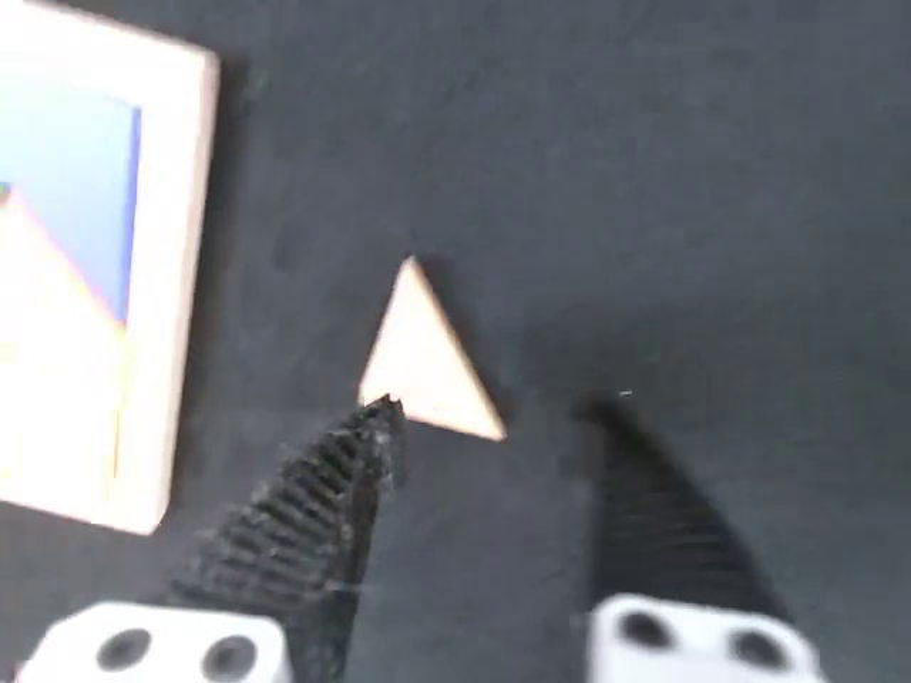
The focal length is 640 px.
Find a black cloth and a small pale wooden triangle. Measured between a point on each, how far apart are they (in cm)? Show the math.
Black cloth: pixel (649, 195), depth ≈ 13.4 cm
Small pale wooden triangle: pixel (419, 363), depth ≈ 15.2 cm
Gap in the image plane ≈ 6.0 cm
Depth gap = 15.2 − 13.4 = 1.8 cm
Distance = √(gap in the image plane² + depth gap²) = √(6.0² + 1.8²) = 6.3 cm
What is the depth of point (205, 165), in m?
0.131
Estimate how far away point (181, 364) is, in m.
0.152
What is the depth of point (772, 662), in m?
0.073
